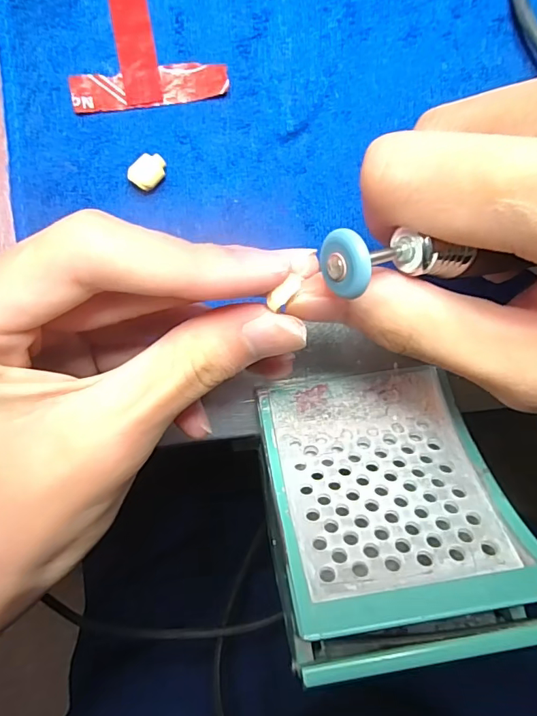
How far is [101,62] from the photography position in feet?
0.580

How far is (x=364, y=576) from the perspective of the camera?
14.2 centimetres

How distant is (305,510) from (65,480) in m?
0.077

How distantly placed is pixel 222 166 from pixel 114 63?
0.055m

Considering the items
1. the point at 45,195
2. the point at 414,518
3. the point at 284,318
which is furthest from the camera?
the point at 45,195

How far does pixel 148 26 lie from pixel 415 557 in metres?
0.208

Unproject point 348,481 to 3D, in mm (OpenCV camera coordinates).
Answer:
(28, 43, 167)

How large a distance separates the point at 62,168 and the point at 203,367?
11.2 centimetres

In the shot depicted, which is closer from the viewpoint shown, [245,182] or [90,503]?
[90,503]

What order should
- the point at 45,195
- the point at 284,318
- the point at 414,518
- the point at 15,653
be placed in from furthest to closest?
the point at 15,653, the point at 45,195, the point at 414,518, the point at 284,318

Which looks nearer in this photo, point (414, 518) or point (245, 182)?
point (414, 518)

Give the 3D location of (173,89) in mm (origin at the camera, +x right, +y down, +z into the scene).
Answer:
(-36, -102, 179)

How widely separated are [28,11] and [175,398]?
15.6 centimetres

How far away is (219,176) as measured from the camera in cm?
18.3

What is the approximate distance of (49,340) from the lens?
135mm

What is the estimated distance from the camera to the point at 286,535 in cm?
15.0

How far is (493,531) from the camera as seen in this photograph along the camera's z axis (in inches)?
5.91

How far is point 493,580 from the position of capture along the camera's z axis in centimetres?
13.1

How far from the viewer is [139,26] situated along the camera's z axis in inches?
6.96

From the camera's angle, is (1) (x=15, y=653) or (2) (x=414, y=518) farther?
(1) (x=15, y=653)

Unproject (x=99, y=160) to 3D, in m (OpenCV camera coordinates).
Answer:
(-0.065, -0.076, 0.179)

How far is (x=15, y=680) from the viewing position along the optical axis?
3.424 ft

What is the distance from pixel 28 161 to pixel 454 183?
157mm
